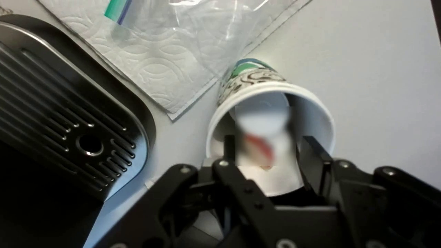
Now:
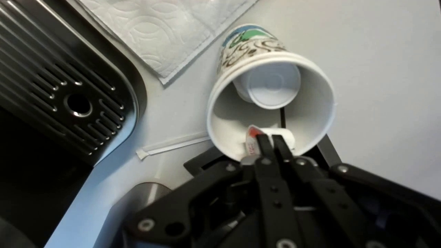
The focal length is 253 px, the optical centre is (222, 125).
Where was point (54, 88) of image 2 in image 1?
[67, 130]
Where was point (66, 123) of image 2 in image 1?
[78, 162]
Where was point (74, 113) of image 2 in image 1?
[86, 152]
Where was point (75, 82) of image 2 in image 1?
[88, 124]
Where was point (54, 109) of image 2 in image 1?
[66, 150]
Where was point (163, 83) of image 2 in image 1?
[172, 118]
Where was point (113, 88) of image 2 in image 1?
[124, 128]
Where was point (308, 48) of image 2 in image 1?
[313, 82]
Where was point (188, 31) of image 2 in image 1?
[196, 71]
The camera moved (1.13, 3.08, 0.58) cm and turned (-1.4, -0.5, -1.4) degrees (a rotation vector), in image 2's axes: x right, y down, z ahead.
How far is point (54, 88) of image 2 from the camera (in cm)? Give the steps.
In image 1: (67, 130)
Lens distortion: small
Without the rotation = (67, 130) rotated by (1.4, 0.5, 1.4) degrees = (70, 120)
Disparity in y = 120 − 88 = 32 px
Pixels from centre = 120 − 125 = -5 px
Depth = (focal length × move down − pixels from centre × move ahead) ÷ disparity = (253 × 3.08 − (-5) × 0.58) ÷ 32 = (779.24 − (-2.9)) ÷ 32 = 782.14 ÷ 32 = 24.4 cm
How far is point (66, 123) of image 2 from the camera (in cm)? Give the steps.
In image 1: (78, 162)
Lens distortion: small
Without the rotation = (78, 162) rotated by (1.4, 0.5, 1.4) degrees = (81, 152)
Disparity in y = 152 − 123 = 29 px
Pixels from centre = 152 − 125 = 27 px
Depth = (focal length × move down − pixels from centre × move ahead) ÷ disparity = (253 × 3.08 − 27 × 0.58) ÷ 29 = (779.24 − 15.66) ÷ 29 = 763.58 ÷ 29 = 26.3 cm
